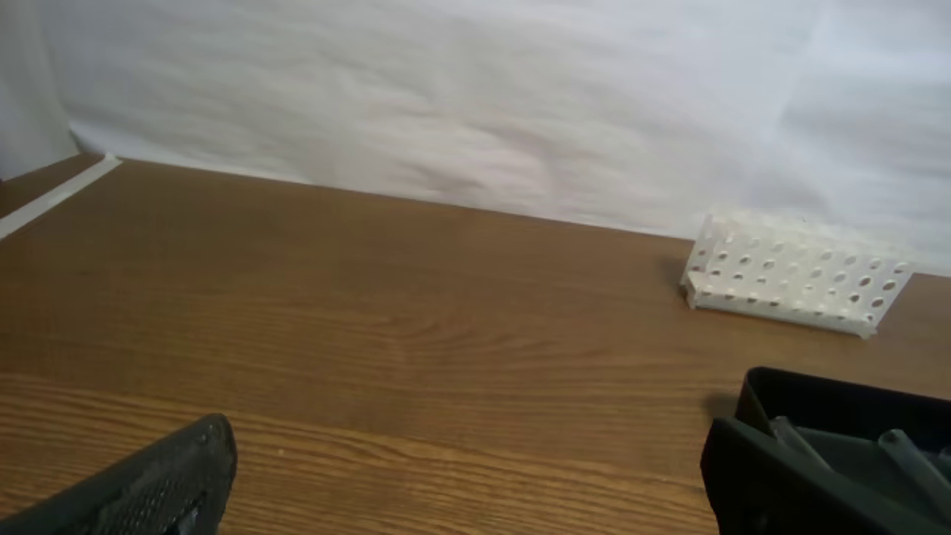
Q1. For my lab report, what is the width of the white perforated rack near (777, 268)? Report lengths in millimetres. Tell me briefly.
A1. I'd say 96 millimeters.

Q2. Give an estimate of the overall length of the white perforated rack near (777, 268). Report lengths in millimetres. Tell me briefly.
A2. It's about 191 millimeters long.

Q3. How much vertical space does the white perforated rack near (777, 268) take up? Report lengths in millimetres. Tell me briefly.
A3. I'd say 91 millimeters.

